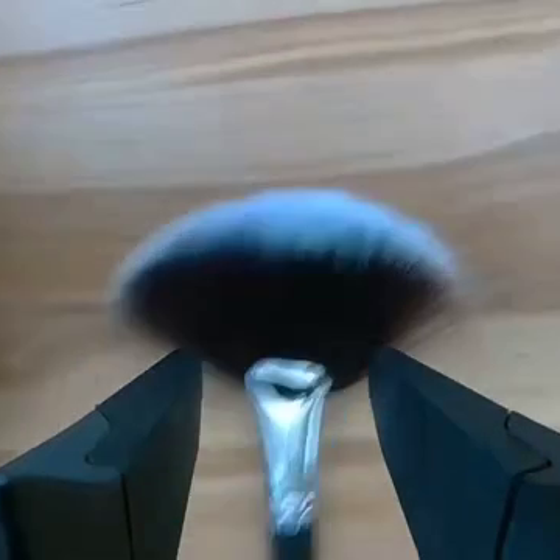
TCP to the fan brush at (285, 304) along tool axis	1 cm.
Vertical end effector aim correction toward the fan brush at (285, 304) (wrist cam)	Up.
